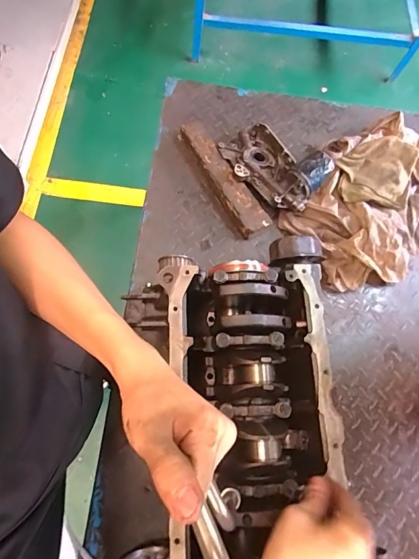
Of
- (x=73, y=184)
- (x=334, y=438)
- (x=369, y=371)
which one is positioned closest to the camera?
(x=334, y=438)

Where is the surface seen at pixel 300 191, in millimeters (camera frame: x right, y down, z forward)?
(204, -204, 840)

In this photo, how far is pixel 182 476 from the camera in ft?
0.77

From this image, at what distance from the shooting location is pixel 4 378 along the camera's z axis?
354 mm

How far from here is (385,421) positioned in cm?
80.2

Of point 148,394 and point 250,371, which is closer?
point 148,394

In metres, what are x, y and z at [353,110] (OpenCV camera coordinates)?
(0.387, -0.459, 0.981)

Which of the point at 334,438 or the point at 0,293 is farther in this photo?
the point at 334,438

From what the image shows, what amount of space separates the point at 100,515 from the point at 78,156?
60.22 inches

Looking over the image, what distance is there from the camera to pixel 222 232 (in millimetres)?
887

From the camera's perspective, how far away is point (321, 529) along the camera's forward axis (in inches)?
13.67

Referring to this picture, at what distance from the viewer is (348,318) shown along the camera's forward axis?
0.85 m

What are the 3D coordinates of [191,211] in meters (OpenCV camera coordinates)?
(-0.043, -0.169, 0.897)

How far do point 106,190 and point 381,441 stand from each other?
134.9 centimetres

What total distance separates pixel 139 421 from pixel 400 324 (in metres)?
0.76

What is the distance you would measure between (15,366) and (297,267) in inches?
15.76

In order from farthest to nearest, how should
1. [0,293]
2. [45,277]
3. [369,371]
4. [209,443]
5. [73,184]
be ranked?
[73,184]
[369,371]
[45,277]
[0,293]
[209,443]

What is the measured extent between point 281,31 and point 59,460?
6.207 feet

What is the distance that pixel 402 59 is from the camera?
166.6 cm

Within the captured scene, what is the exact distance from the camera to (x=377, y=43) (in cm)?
165.1

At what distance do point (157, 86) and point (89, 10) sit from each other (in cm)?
76.9

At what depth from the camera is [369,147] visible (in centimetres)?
88.1

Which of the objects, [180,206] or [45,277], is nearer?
[45,277]
